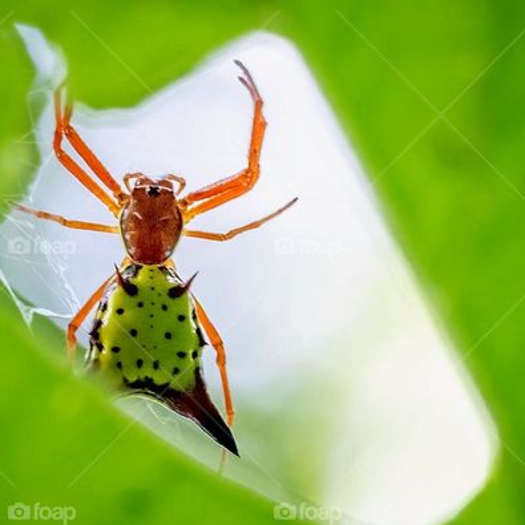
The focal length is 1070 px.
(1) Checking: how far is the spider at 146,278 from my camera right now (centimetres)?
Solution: 3.7cm
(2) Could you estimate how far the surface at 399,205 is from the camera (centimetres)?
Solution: 2.8cm
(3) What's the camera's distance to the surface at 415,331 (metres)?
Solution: 0.029m
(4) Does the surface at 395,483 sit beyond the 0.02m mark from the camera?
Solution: yes
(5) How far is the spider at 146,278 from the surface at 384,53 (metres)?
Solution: 0.012m
